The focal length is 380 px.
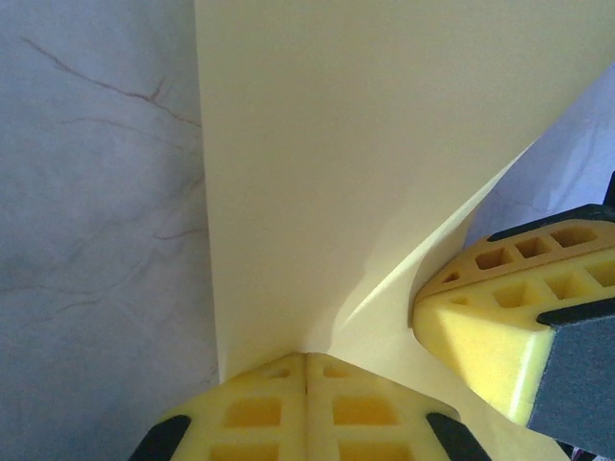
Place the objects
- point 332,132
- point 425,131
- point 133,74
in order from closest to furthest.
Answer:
point 133,74 → point 332,132 → point 425,131

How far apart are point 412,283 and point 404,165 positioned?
4.0cm

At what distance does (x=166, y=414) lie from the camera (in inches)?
2.54

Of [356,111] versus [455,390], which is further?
[455,390]

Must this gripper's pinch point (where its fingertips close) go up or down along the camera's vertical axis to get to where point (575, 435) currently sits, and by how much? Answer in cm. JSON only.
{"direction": "down", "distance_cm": 2.0}

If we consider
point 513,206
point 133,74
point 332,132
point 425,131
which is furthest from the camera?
point 513,206

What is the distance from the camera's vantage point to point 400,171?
0.10 meters

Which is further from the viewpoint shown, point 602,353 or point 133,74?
point 602,353

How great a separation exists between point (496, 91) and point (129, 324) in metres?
0.13

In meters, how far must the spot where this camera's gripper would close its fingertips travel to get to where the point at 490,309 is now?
0.05

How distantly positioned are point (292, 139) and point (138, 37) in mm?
32

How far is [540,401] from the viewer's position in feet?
0.32

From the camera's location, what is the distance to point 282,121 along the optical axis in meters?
0.07

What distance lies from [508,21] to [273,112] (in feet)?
0.31

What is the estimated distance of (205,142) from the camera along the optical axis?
0.07 metres

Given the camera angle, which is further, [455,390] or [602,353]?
[455,390]

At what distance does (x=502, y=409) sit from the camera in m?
0.10

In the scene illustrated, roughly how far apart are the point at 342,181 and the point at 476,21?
0.06 metres

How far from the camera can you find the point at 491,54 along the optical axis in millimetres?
116

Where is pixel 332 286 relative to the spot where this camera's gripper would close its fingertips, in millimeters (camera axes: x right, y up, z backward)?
(7, 21, -2)

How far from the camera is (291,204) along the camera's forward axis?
0.08 m

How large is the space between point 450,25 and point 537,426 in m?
0.11

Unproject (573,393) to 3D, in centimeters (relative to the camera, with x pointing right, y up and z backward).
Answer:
(6.9, -4.1, -9.5)

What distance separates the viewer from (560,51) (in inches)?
5.89

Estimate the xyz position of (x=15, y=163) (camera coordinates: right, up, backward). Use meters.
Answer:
(-0.038, 0.009, -0.049)

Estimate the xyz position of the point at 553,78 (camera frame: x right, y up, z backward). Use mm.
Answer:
(103, 63, -153)

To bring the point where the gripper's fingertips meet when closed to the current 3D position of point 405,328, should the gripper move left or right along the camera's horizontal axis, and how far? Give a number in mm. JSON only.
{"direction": "right", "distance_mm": 33}
